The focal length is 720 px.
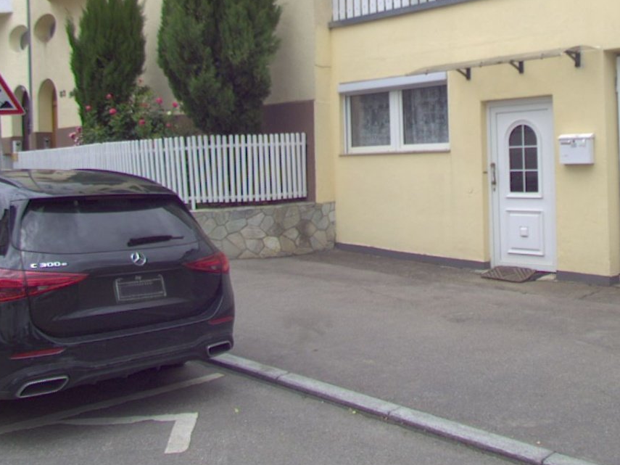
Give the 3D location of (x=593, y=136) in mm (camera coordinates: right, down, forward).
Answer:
(3008, -967, 7346)

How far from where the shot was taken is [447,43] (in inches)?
343

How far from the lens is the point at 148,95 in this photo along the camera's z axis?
1271 centimetres

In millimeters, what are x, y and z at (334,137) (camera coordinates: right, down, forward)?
(369, -1328, 10347)

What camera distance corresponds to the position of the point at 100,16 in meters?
12.0

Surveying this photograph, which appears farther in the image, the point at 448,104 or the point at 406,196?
the point at 406,196

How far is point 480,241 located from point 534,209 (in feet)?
2.53

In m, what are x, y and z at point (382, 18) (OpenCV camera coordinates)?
(0.98, -2.79, 9.46)

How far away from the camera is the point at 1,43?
18564 mm

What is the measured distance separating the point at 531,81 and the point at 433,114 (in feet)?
5.67

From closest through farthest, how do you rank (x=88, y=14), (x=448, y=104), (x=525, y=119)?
(x=525, y=119) < (x=448, y=104) < (x=88, y=14)

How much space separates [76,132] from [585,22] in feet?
29.6

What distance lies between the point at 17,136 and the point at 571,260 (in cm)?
1491

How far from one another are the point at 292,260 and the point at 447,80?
3.14 metres

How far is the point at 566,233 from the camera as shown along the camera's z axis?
25.6ft

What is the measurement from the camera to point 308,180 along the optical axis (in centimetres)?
1027

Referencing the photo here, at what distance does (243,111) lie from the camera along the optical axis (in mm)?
9946

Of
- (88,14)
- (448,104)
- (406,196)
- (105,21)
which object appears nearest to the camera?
(448,104)

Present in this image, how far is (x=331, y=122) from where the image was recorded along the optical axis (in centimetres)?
1036

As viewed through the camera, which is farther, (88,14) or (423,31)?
(88,14)

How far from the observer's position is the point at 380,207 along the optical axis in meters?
9.79

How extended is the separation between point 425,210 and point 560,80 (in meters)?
2.46
